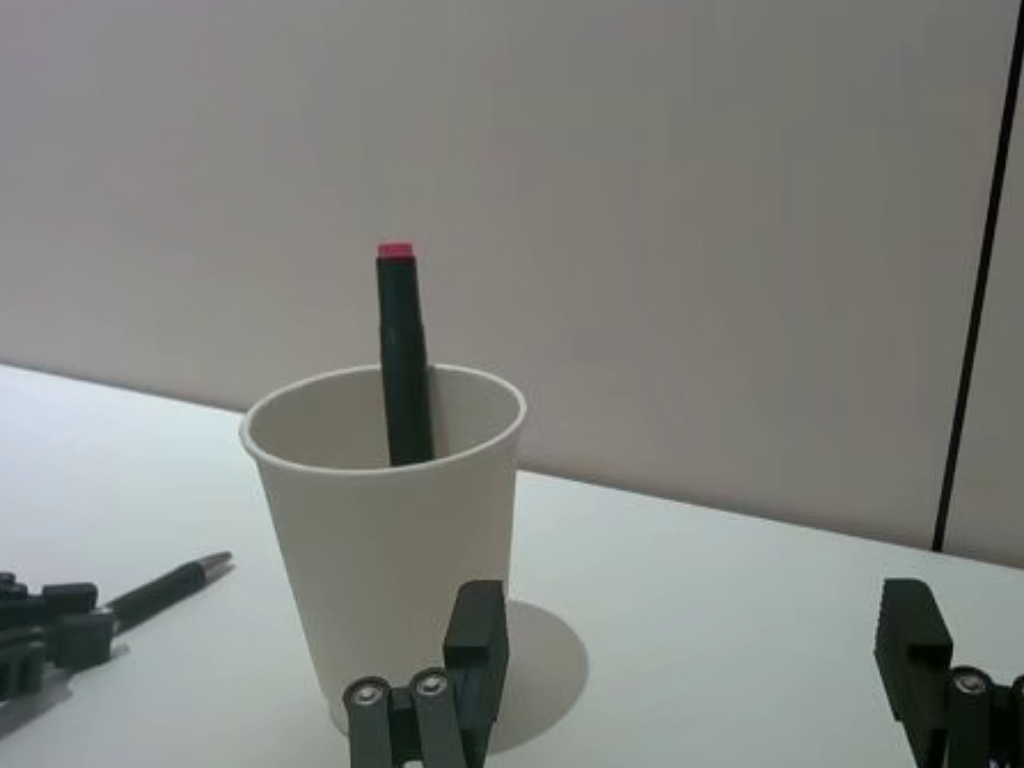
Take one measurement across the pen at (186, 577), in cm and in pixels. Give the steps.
Real span ~ 5.7 cm
Edge pixels: (114, 618), (230, 554)
Apparent span = sqrt((230 - 114)**2 + (618 - 554)**2) = 132 px
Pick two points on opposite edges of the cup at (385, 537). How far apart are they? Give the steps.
Real span ~ 7.2 cm
Edge pixels: (287, 568), (512, 497)
Apparent span = sqrt((512 - 287)**2 + (568 - 497)**2) = 236 px
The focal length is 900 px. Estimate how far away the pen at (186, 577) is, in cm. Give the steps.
Depth = focal length * real span / apparent span = 900 * 5.7 / 132 = 38.9 cm
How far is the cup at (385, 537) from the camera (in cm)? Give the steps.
Depth = focal length * real span / apparent span = 900 * 7.2 / 236 = 27.5 cm
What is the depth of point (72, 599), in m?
0.35
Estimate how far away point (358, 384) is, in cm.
32.0
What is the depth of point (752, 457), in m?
0.45
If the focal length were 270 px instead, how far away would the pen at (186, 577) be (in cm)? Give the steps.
Depth = focal length * real span / apparent span = 270 * 5.7 / 132 = 11.7 cm
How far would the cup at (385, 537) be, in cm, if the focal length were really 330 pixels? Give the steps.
Depth = focal length * real span / apparent span = 330 * 7.2 / 236 = 10.1 cm
